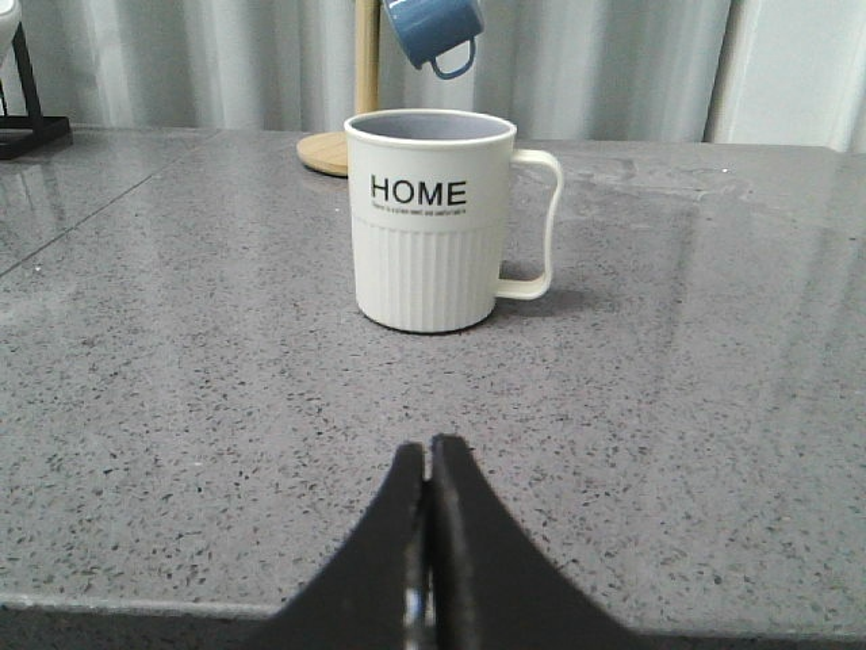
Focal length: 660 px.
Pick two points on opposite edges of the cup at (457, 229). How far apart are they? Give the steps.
Physical span ≈ 11.9 cm
Edges: (450, 109), (464, 328)
Span in the image = √((464 − 450)² + (328 − 109)²) = 219 px
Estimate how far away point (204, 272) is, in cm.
39.4
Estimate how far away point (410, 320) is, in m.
0.333
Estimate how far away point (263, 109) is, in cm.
76.5
